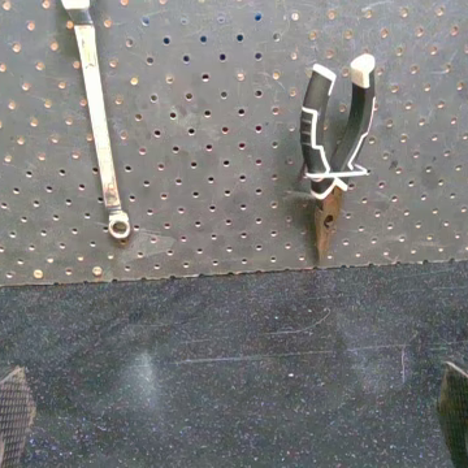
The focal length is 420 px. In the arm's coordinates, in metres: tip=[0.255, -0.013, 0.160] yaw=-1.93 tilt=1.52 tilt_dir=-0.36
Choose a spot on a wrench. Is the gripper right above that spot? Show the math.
Wrench: pixel (96, 118)
Spot straight below the gripper: below the picture
Gap right in the picture ≈ -0.110 m
Gap up in the picture ≈ 0.239 m
Picture right, in the arm's axes = (cos(yaw), sin(yaw)) = (cos(-1.93), sin(-1.93)) = (-0.352, -0.936)
Picture up, in the arm's axes = (-sin(yaw), cos(yaw)) = (0.936, -0.352)
Move = gap right * picture right + gap up * picture up = -0.110 * (-0.352, -0.936) + 0.239 * (0.936, -0.352) = (0.262, 0.019) m
New position = tip + move = (0.255, -0.013) + (0.262, 0.019) = (0.517, 0.006) m
Length of the move = sqrt(0.262^2 + 0.019^2) = 0.263 m
Lined up (within 0.02 m)? 0.263 >= 0.02, so no
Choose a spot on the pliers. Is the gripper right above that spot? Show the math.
Pliers: pixel (358, 115)
Spot straight below the gripper: below the picture
Gap right in the picture ≈ 0.078 m
Gap up in the picture ≈ 0.238 m
Picture right, in the arm's axes = (cos(yaw), sin(yaw)) = (cos(-1.93), sin(-1.93)) = (-0.352, -0.936)
Picture up, in the arm's axes = (-sin(yaw), cos(yaw)) = (0.936, -0.352)
Move = gap right * picture right + gap up * picture up = 0.078 * (-0.352, -0.936) + 0.238 * (0.936, -0.352) = (0.195, -0.157) m
New position = tip + move = (0.255, -0.013) + (0.195, -0.157) = (0.450, -0.170) m
Length of the move = sqrt(0.195^2 + (-0.157)^2) = 0.250 m
Lined up (within 0.02 m)? 0.250 >= 0.02, so no
